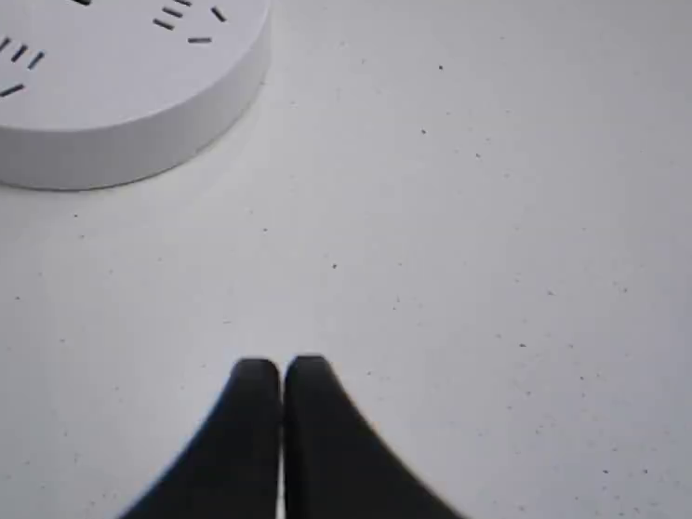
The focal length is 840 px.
What's the distance from my viewpoint to the point at <655, 6>? Round it. Don't use digits. Answer: thirty-seven centimetres
how far away is the point at <381, 348> from the camera in this shot
Round it. Don't use digits. Answer: twenty-seven centimetres
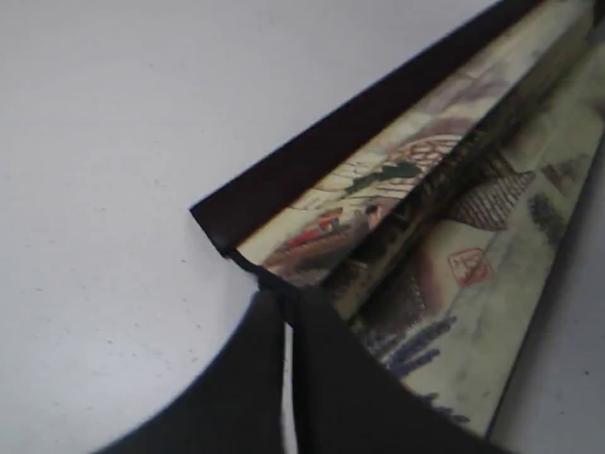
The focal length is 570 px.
What's the distance from my viewpoint to the point at <162, 25>? Round it. Don't use digits. Answer: thirty-two centimetres
how far away is the point at <8, 394> from the camera in this shot
Round it. Don't use digits. Answer: twenty-three centimetres
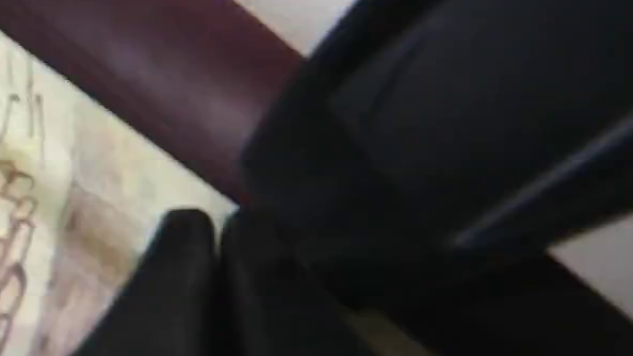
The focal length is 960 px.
What's the distance from my viewpoint to the point at <188, 237>? Round it. Don't use digits. Answer: eleven centimetres
how far away is the point at <606, 271> from the camera in this shot
Round it. Don't use digits. Answer: fourteen centimetres
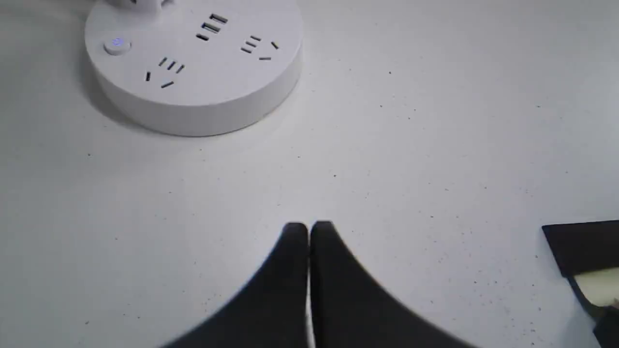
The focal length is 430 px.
What's the distance from my viewpoint to the point at <205, 91>? Round it. Don't use digits. Answer: twenty-seven centimetres
how far away is the point at <212, 329> from the camera in this shot
Round it. Don't use digits. Answer: seven centimetres
